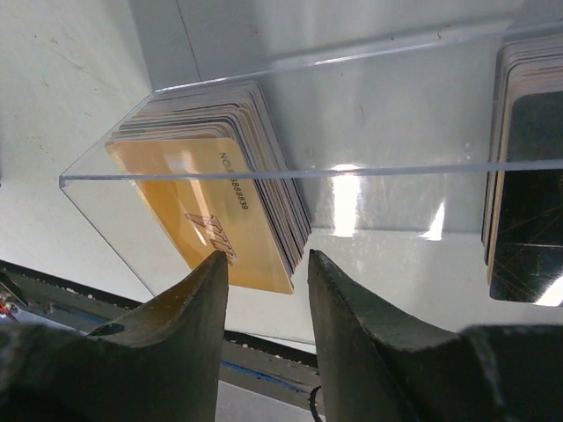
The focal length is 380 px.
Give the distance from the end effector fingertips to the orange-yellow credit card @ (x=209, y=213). Approx. 2.8 centimeters.
